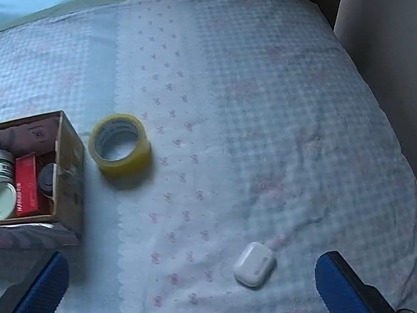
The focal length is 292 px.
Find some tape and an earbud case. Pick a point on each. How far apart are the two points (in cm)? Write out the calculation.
Tape: pixel (121, 143), depth ≈ 48.5 cm
Earbud case: pixel (254, 264), depth ≈ 36.9 cm
Offset in the image plane ≈ 26.6 cm
Depth offset = 48.5 - 36.9 = 11.6 cm
Total distance = √(offset in the image plane² + depth offset²) = √(26.6² + 11.6²) = 29.0 cm
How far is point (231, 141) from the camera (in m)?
0.471
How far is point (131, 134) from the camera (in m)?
0.492
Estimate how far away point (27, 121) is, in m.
0.404
